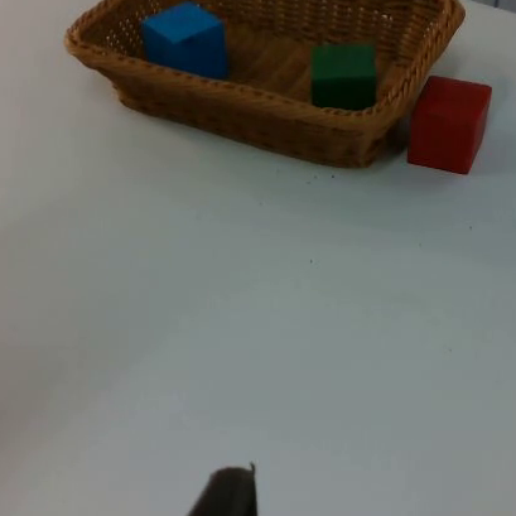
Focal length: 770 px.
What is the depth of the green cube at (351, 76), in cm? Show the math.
Actual size ≈ 4.8 cm
Opposite edges: (312, 76), (376, 76)
Size in pixels = 376 - 312 = 64 px
Distance from the camera = focal length · actual size / size in pixels = 770 · 4.8 / 64 = 57.8 cm
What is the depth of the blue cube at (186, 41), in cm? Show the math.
Actual size ≈ 6.7 cm
Opposite edges: (144, 41), (225, 41)
Size in pixels = 225 - 144 = 81 px
Distance from the camera = focal length · actual size / size in pixels = 770 · 6.7 / 81 = 63.7 cm
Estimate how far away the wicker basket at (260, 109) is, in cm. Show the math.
Actual size ≈ 25.3 cm
Opposite edges: (106, 76), (424, 76)
Size in pixels = 424 - 106 = 318 px
Distance from the camera = focal length · actual size / size in pixels = 770 · 25.3 / 318 = 61.3 cm
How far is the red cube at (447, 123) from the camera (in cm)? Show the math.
Actual size ≈ 6.6 cm
Opposite edges: (439, 168), (456, 80)
Size in pixels = √((456 - 439)² + (168 - 80)²) = 90 px
Distance from the camera = focal length · actual size / size in pixels = 770 · 6.6 / 90 = 56.5 cm
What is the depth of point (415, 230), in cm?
55.6
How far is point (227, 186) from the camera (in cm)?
59.8
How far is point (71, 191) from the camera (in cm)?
60.2
